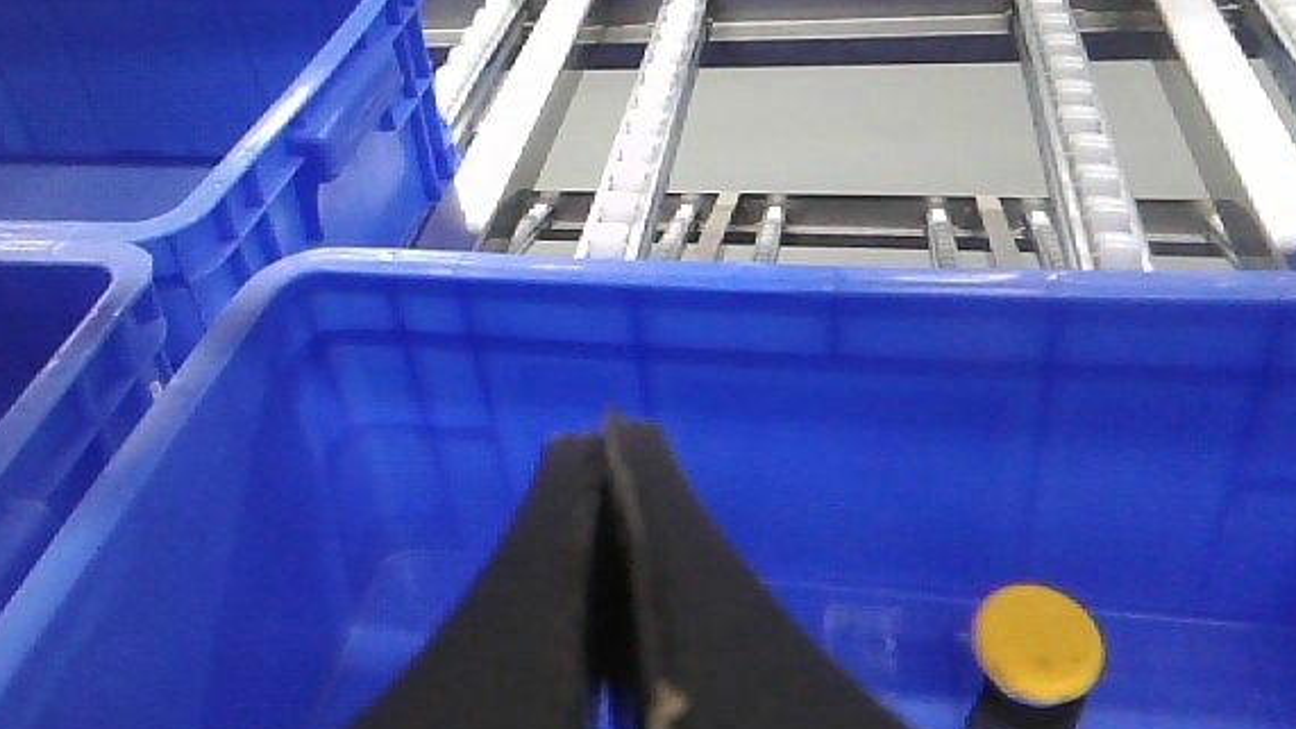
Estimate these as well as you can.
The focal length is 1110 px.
- farther item, the blue crate near 223,110 vs the yellow button: the blue crate
- the yellow button - width: 0.038 m
- d(the yellow button near 1036,641, the blue crate near 223,110): 0.643 m
